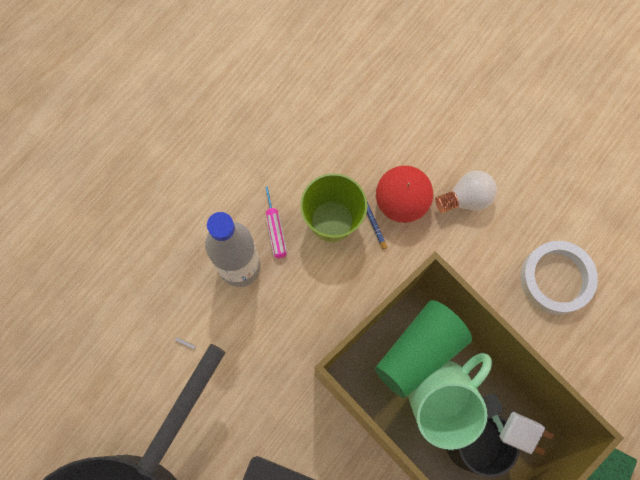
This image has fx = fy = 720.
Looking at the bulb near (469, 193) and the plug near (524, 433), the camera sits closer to the plug.
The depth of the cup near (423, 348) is 0.84 m.
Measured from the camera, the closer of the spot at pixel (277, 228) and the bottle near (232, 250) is the bottle near (232, 250).
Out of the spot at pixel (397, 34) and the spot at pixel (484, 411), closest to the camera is the spot at pixel (484, 411).
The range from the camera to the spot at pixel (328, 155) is 1.07 m.
